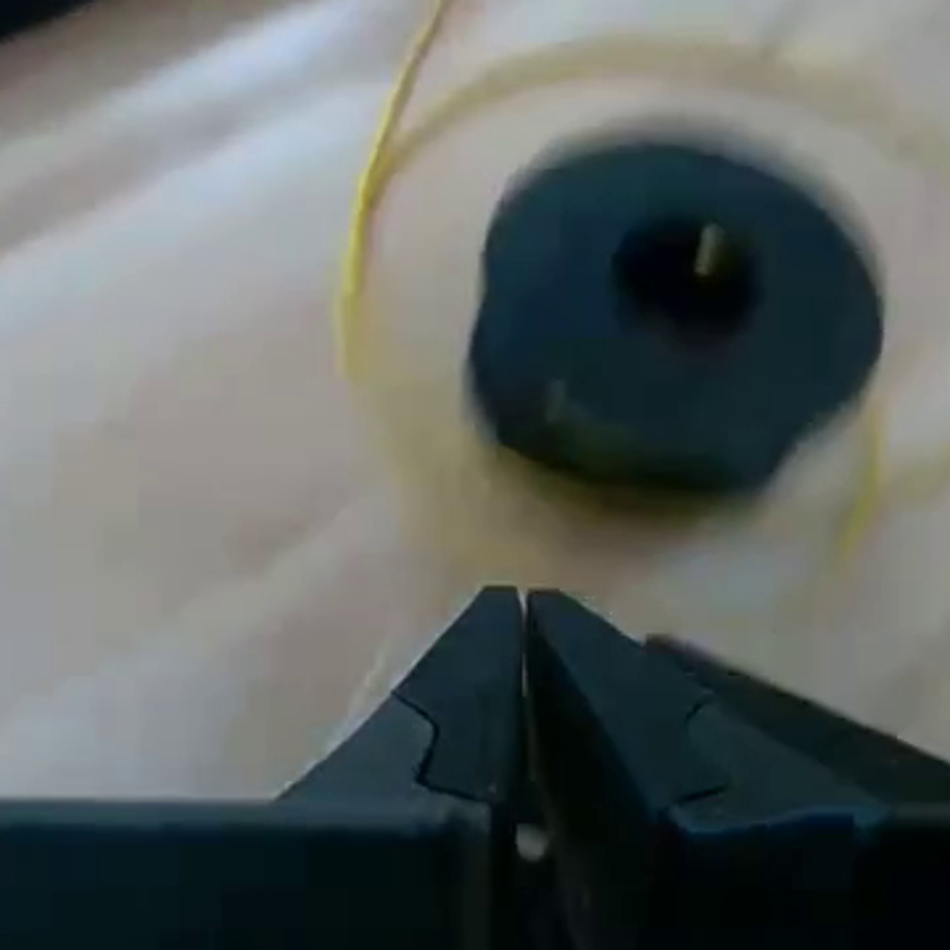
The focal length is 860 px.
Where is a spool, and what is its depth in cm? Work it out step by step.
Location: (676, 315)
Edges: (484, 297), (883, 337)
Size in the image = √((883 − 484)² + (337 − 297)²) = 401 px
Actual size ≈ 6.7 cm
Distance from the camera = focal length × actual size ÷ size in the image = 860 × 6.7 ÷ 401 = 14.4 cm
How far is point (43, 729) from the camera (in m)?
0.146
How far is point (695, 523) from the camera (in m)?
0.164
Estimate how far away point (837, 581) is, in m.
0.162
